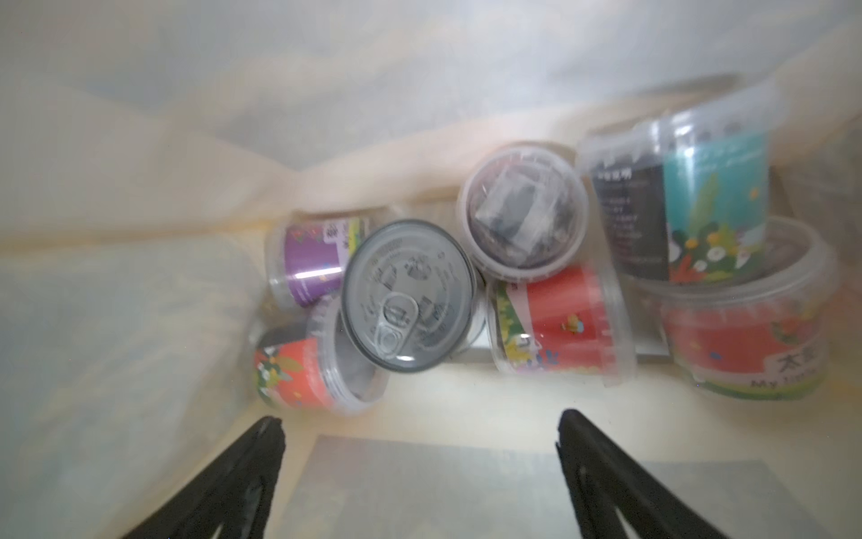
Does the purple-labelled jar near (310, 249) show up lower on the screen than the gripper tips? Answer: no
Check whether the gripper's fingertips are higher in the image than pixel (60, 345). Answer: no
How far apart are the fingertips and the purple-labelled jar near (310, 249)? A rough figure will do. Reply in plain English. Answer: roughly 15 cm
